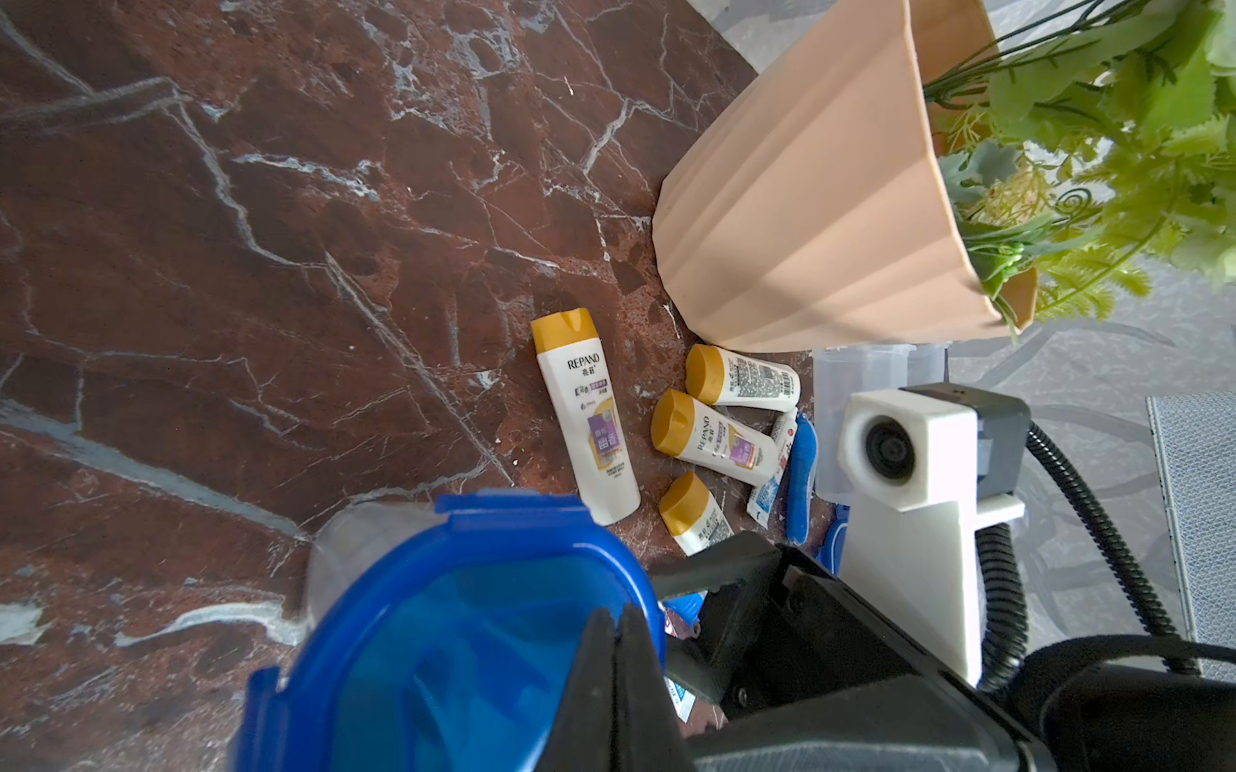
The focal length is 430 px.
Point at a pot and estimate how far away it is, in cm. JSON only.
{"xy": [816, 221], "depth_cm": 21.3}
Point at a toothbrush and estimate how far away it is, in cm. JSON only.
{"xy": [801, 475], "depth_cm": 39.5}
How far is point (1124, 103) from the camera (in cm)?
18.7
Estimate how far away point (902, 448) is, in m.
0.141
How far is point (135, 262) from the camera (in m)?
0.166
